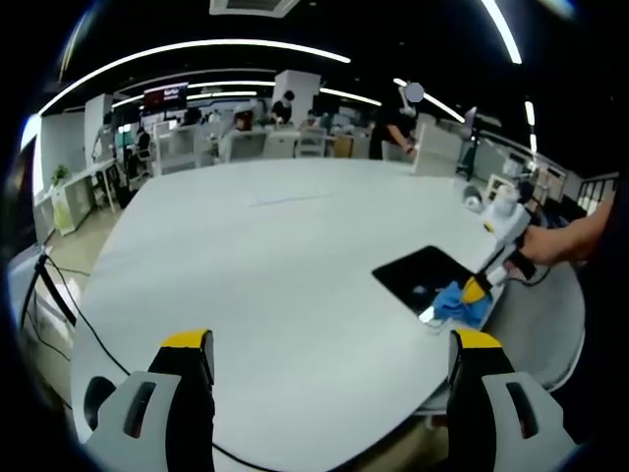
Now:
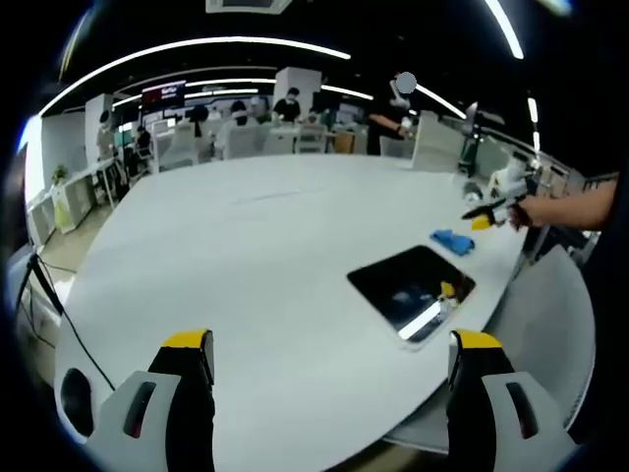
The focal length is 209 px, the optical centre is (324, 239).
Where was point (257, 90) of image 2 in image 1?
[256, 93]
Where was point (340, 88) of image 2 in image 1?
[339, 91]
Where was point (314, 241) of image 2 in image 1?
[335, 243]
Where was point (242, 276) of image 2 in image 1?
[271, 277]
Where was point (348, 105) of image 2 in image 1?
[346, 108]
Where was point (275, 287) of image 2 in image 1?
[305, 287]
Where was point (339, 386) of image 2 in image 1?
[375, 372]
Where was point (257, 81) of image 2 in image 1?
[257, 83]
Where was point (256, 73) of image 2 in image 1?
[255, 75]
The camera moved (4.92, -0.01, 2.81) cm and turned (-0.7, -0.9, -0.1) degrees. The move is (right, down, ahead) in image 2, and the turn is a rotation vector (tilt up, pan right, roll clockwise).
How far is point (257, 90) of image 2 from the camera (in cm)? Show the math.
In image 1: (256, 93)
Lens distortion: too large to triangulate
Depth by eye ≈ 398.5 cm
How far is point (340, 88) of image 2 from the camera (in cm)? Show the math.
In image 1: (339, 91)
Lens distortion: too large to triangulate
Depth by eye ≈ 410.1 cm
